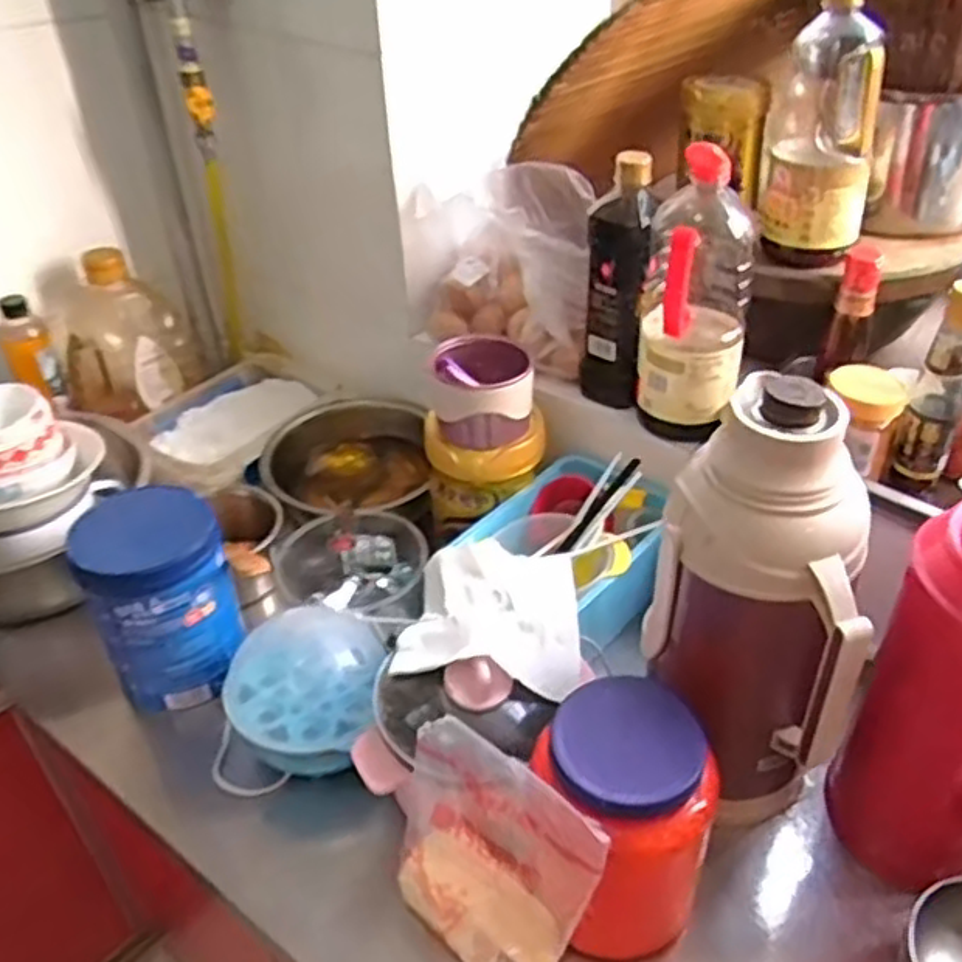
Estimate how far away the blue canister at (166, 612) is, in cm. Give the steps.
Endpoints: (123, 490), (207, 701)
Real size ≈ 21.1 cm
Size in the image = √((207 − 123)² + (701 − 490)²) = 227 px
Focal length ≈ 890 px
Depth = focal length × real size / size in the image = 890 × 21.1 / 227 = 82.7 cm
